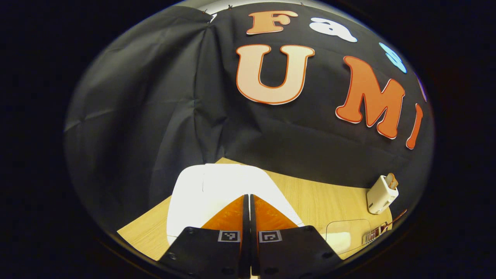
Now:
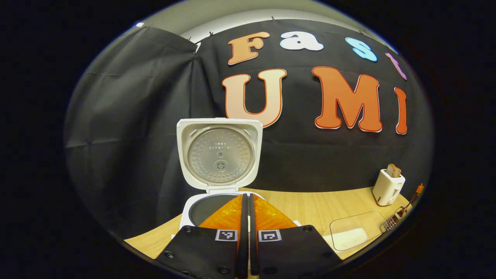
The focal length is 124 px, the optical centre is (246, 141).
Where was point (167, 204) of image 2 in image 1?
[161, 178]
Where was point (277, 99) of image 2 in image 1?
[299, 77]
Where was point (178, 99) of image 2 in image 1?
[184, 64]
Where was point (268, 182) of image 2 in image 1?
[270, 164]
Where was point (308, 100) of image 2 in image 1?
[333, 85]
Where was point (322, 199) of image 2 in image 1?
[320, 191]
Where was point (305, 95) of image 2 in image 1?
[330, 79]
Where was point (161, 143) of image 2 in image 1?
[159, 112]
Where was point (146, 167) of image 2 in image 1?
[140, 138]
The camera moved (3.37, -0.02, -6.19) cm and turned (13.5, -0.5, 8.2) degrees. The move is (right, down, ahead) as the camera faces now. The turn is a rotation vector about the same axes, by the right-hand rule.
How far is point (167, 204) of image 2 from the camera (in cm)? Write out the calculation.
Same point in image 1: (161, 178)
Lens distortion: too large to triangulate
Depth ≈ 54.8 cm
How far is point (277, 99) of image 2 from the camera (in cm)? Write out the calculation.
Same point in image 1: (299, 77)
Lens distortion: too large to triangulate
Depth ≈ 48.3 cm
